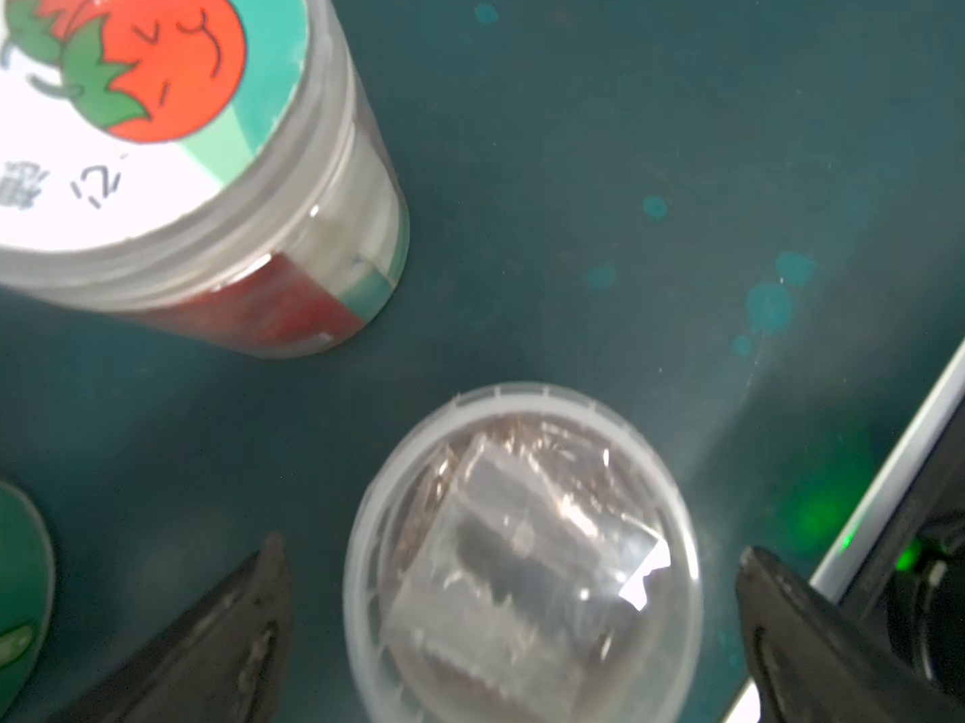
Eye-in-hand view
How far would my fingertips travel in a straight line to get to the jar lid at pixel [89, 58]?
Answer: Around 11.9cm, I'd say.
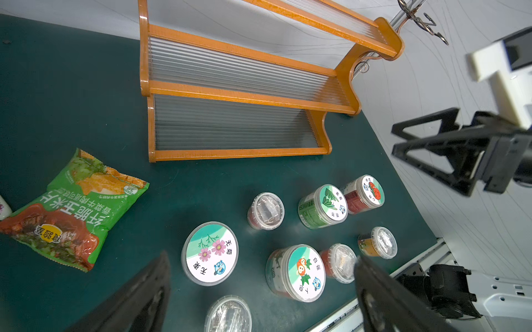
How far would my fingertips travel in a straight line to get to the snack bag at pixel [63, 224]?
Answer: Around 32.5cm, I'd say.
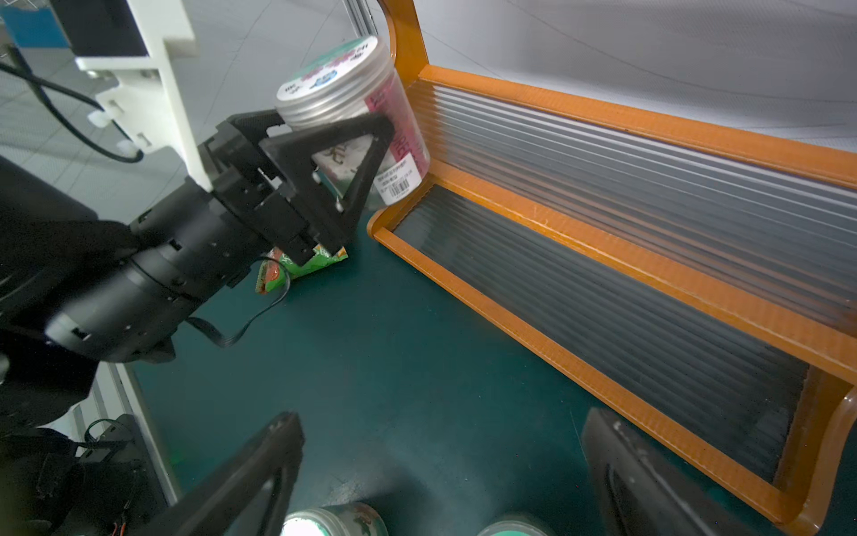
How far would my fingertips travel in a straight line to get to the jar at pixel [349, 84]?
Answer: Around 18.9cm, I'd say.
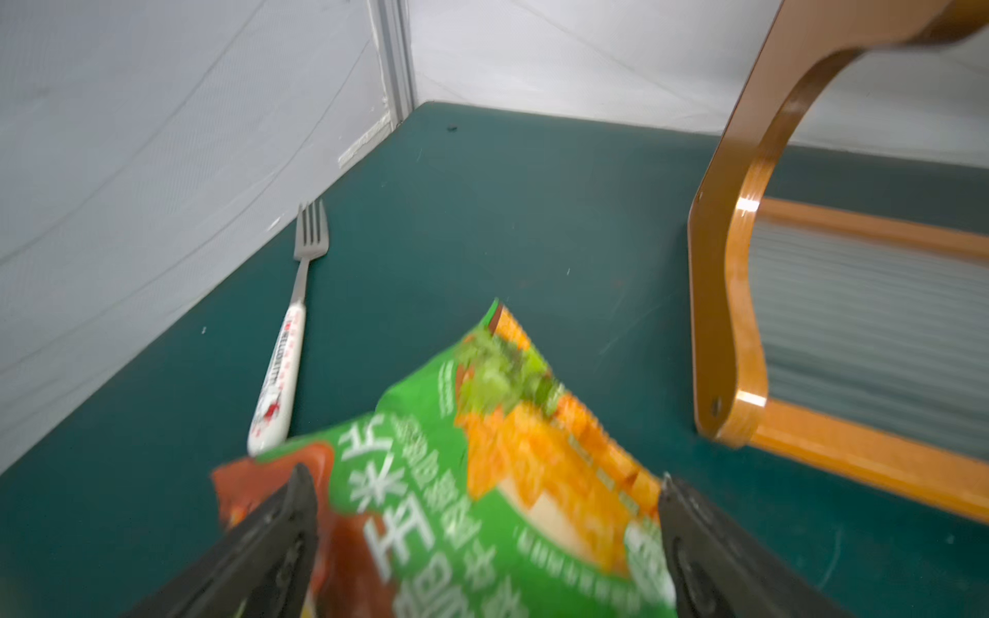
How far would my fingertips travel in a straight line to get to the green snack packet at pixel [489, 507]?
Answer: Around 1.0cm, I'd say.
